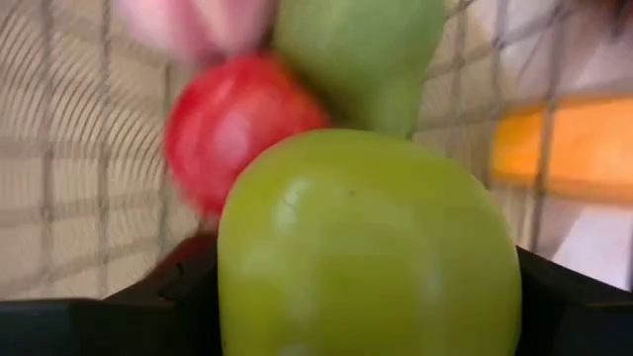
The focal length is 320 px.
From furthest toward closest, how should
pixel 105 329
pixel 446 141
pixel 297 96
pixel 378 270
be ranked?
1. pixel 446 141
2. pixel 297 96
3. pixel 378 270
4. pixel 105 329

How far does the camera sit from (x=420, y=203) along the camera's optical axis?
2.53 inches

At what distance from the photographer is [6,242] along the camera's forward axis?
212 mm

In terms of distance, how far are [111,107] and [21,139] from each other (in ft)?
0.213

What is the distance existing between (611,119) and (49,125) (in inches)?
12.35

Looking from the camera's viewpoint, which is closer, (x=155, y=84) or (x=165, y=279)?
(x=165, y=279)

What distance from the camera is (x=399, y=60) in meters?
0.134

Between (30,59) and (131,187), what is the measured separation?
0.102 meters

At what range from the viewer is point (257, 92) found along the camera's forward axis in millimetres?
126

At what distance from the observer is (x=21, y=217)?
0.690 ft

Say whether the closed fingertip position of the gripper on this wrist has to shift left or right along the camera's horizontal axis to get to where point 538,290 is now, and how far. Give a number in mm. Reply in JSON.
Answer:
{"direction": "right", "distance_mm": 33}

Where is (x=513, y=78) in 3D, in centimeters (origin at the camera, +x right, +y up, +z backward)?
(11.9, 6.3, -19.4)

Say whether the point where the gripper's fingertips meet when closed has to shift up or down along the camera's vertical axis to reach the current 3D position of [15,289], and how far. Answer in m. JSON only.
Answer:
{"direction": "down", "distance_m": 0.054}

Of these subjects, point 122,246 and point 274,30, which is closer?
point 274,30

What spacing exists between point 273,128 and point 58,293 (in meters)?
0.204

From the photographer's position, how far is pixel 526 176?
15.2 centimetres

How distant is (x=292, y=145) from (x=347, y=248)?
2.8 centimetres

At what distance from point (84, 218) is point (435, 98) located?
238 mm

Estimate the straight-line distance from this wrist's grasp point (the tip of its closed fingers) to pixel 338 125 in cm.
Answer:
6.0

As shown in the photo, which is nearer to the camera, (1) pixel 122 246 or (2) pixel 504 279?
(2) pixel 504 279

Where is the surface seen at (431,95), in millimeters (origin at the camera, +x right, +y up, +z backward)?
(68, 52, -194)

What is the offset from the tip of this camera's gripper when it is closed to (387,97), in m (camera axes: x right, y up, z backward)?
(0.021, 0.057, -0.035)

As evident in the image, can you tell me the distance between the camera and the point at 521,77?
194 millimetres

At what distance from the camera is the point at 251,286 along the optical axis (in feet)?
0.206

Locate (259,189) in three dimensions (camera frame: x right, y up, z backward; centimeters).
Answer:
(-1.3, -0.2, -6.9)

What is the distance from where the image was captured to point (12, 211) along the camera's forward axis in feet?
0.690

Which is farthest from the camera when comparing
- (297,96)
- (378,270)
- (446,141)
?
(446,141)
